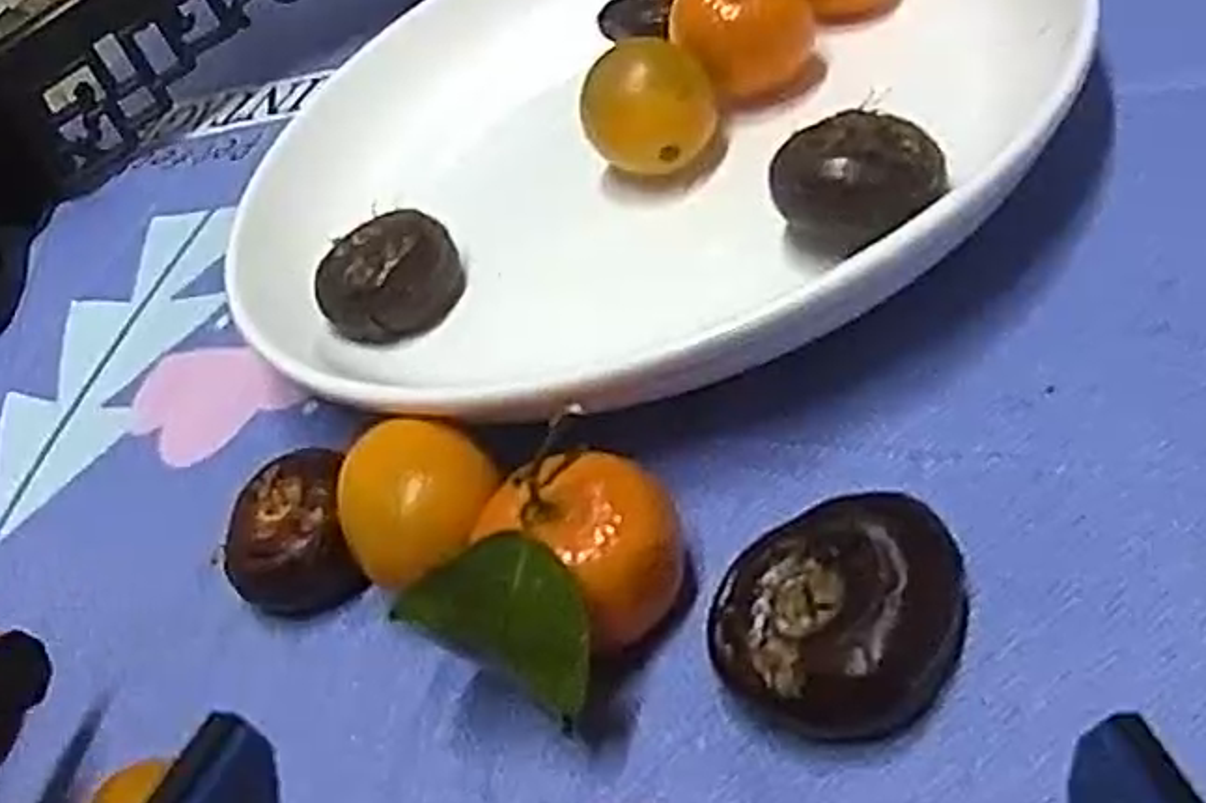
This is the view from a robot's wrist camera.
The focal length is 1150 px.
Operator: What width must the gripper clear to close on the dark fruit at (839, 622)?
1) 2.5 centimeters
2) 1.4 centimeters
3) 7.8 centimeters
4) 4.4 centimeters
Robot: 4)
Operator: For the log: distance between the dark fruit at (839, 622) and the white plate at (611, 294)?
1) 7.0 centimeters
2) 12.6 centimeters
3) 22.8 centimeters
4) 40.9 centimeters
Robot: 2)
